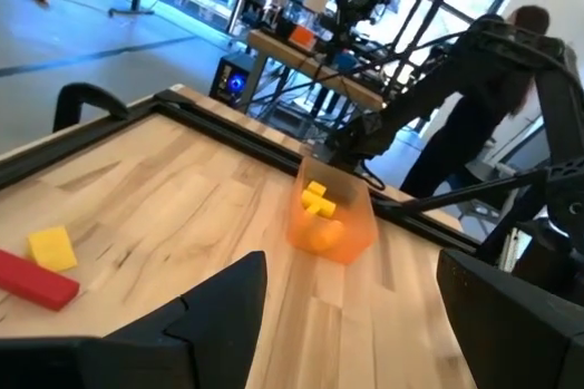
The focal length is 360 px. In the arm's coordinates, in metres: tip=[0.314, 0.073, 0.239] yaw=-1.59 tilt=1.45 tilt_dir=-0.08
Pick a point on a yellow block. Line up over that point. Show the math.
Yellow block: at (52, 248)
Where the gripper would land: below the image
Gap right in the image: about -0.181 m
Gap up in the image: about 0.189 m
Image right, in the arm's axes = (cos(yaw), sin(yaw)) = (cos(-1.59), sin(-1.59)) = (-0.019, -1.000)
Image up, in the arm's axes = (-sin(yaw), cos(yaw)) = (1.000, -0.019)
Move = gap right * image right + gap up * image up = -0.181 * (-0.019, -1.000) + 0.189 * (1.000, -0.019) = (0.192, 0.177) m
Target = tip + move = (0.314, 0.073) + (0.192, 0.177) = (0.506, 0.250) m
Distance to move = sqrt(0.192^2 + 0.177^2) = 0.261 m
Already lined up (within 0.02 m)? 0.261 >= 0.02, so no
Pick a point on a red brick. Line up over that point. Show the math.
Red brick: at (23, 276)
Where the gripper would land: below the image
Gap right in the image: about -0.181 m
Gap up in the image: about 0.152 m
Image right, in the arm's axes = (cos(yaw), sin(yaw)) = (cos(-1.59), sin(-1.59)) = (-0.019, -1.000)
Image up, in the arm's axes = (-sin(yaw), cos(yaw)) = (1.000, -0.019)
Move = gap right * image right + gap up * image up = -0.181 * (-0.019, -1.000) + 0.152 * (1.000, -0.019) = (0.155, 0.178) m
Target = tip + move = (0.314, 0.073) + (0.155, 0.178) = (0.469, 0.251) m
Distance to move = sqrt(0.155^2 + 0.178^2) = 0.236 m
Already lined up (within 0.02 m)? 0.236 >= 0.02, so no
